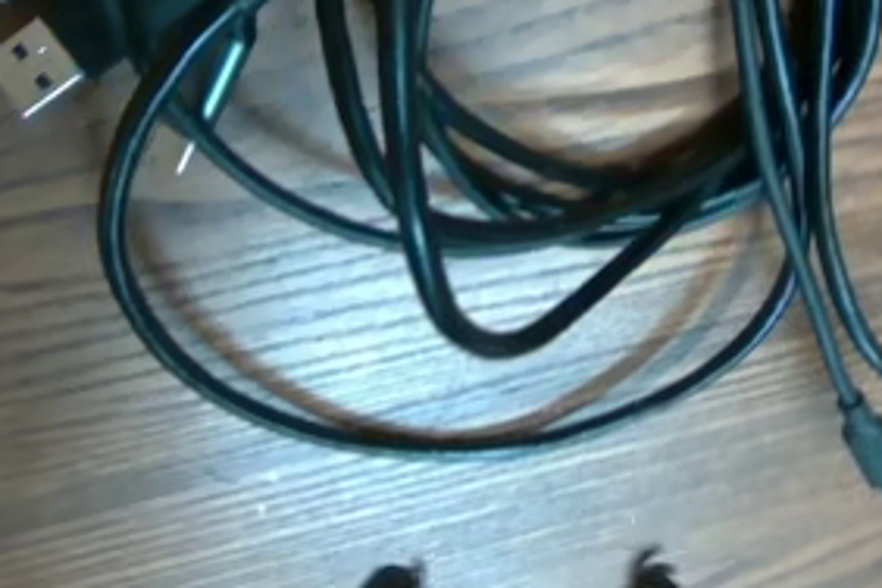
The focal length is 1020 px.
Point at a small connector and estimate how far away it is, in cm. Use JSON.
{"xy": [39, 73], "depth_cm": 17.1}
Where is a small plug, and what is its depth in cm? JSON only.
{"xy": [871, 436], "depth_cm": 27.0}
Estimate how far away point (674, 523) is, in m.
0.284
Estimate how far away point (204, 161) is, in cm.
19.6
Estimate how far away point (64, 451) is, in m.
0.223
